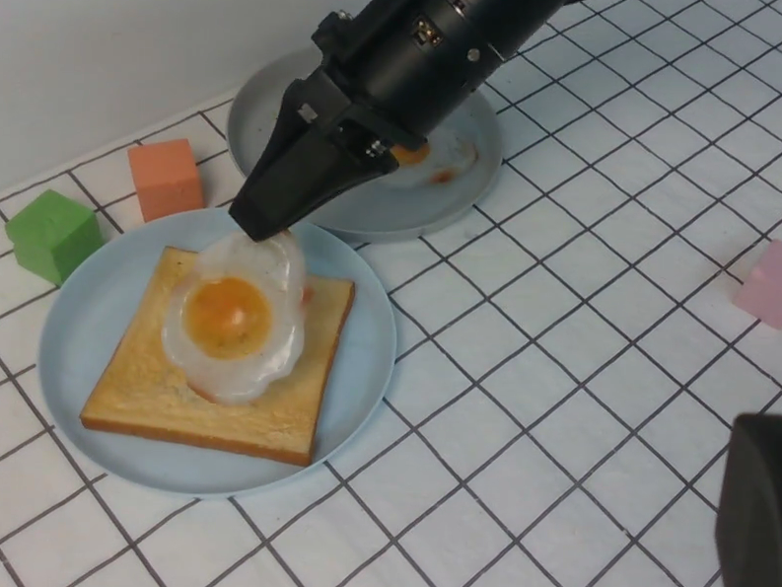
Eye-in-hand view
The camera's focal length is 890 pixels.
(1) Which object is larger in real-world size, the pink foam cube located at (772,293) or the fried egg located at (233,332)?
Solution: The fried egg
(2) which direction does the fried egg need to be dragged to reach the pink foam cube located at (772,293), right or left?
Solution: Right
